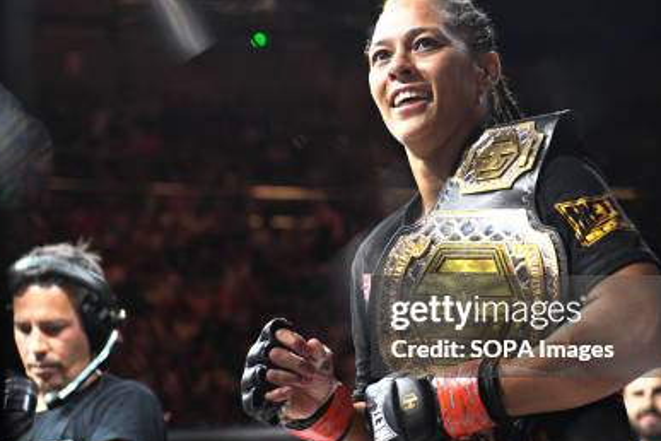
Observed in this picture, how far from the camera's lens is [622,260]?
1.78 m

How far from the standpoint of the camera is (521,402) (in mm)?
1779

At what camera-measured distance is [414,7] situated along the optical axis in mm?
2102

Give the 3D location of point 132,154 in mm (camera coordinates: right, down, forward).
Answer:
(-613, -204, 3412)

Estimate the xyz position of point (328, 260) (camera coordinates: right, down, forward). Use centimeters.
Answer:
(0, 10, 269)

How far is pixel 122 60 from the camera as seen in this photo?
2.97 meters

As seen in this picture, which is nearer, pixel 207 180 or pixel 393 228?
pixel 393 228

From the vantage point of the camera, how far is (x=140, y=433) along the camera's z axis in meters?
2.41

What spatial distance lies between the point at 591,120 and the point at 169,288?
4.35ft

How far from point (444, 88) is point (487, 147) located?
0.14 metres

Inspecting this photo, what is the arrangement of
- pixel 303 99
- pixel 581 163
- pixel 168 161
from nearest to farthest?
pixel 581 163, pixel 303 99, pixel 168 161

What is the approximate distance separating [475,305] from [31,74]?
4.49 feet

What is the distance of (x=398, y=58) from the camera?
2.07 m

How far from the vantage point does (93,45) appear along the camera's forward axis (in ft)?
9.43

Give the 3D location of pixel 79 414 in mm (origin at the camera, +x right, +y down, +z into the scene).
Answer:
(-562, 434, 2466)

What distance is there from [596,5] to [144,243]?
1.48 metres

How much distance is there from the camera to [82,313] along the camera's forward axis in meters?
2.55

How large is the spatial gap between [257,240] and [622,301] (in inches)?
72.7

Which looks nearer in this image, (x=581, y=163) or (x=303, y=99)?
(x=581, y=163)

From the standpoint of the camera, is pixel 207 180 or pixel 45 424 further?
pixel 207 180

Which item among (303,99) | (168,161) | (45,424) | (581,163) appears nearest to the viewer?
(581,163)

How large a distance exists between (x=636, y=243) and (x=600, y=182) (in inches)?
5.4

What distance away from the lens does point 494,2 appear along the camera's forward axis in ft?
7.82
